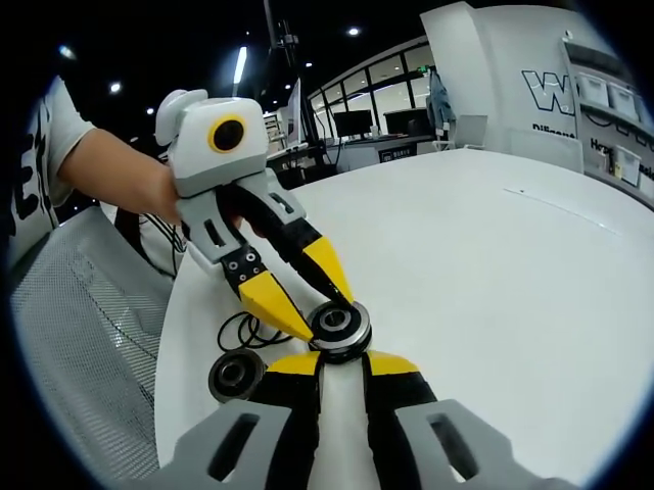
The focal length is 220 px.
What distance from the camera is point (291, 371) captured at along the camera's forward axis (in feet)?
0.271

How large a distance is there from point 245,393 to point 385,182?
1.533 ft

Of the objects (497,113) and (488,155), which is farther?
(497,113)

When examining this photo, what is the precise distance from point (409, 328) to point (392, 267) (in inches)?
2.82

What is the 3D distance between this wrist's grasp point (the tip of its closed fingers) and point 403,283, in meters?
0.078

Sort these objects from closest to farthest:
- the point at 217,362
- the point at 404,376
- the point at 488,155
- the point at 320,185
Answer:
the point at 404,376 → the point at 217,362 → the point at 320,185 → the point at 488,155

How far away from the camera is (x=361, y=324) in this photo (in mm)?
124

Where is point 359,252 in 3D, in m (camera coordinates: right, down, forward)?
(0.024, 0.002, 0.230)

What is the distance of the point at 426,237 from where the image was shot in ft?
0.746

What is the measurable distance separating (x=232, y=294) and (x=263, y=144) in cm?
15.3

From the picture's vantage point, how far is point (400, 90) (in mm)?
2858

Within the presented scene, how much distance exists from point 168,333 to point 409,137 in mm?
2362

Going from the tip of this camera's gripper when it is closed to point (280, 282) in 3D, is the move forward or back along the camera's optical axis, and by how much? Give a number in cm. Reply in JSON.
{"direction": "forward", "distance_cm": 8.7}

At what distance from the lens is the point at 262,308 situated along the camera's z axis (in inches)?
4.40

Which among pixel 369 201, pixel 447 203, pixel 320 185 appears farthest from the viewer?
pixel 320 185

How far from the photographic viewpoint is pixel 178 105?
96mm

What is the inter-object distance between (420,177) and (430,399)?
19.29 inches

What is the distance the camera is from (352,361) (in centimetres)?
12.1

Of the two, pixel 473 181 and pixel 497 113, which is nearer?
pixel 473 181

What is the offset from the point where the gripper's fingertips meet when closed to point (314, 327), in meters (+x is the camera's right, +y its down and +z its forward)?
(-0.018, -0.014, 0.003)

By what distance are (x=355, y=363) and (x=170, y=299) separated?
259 mm

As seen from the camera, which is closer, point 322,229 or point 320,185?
point 322,229

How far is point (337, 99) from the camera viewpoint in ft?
13.063

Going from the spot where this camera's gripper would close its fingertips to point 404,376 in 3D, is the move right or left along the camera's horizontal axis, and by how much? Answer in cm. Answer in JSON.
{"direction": "right", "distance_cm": 2.4}

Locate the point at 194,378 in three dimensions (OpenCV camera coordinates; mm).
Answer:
(-110, 98, 119)

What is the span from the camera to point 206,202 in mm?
132

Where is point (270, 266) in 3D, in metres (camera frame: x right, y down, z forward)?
(-0.077, 0.018, 0.243)
